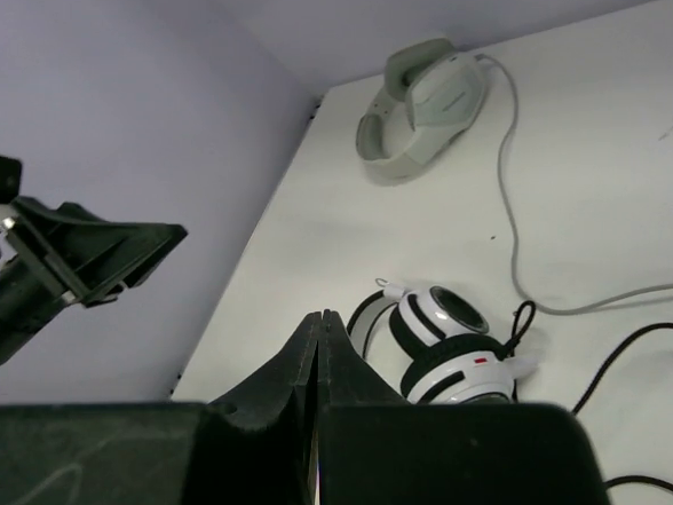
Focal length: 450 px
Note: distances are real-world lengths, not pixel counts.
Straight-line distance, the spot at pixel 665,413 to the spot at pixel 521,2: 52.7 centimeters.
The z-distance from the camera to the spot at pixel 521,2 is 59.9 centimeters.
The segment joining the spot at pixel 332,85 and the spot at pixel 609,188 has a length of 65.9 centimeters.
